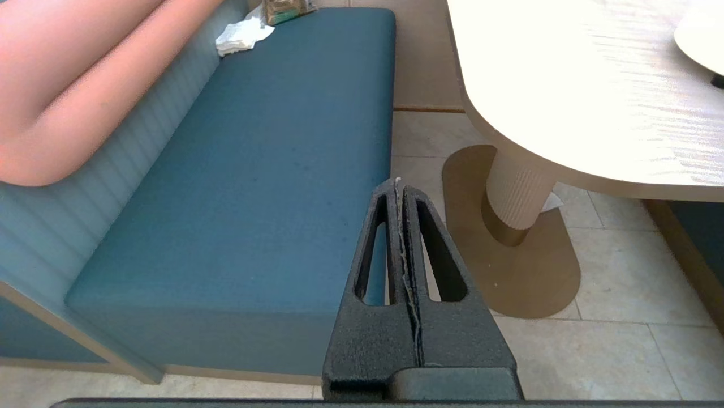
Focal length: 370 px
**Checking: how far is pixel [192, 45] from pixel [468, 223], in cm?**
roughly 101.2 cm

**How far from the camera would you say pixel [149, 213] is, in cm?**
roughly 70.8 cm

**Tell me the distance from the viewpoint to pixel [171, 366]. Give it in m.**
roughly 0.848 m

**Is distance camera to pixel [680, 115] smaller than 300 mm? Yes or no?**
no

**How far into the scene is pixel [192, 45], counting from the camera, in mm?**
roughly 977 mm

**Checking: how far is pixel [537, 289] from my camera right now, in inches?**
roughly 44.6 in

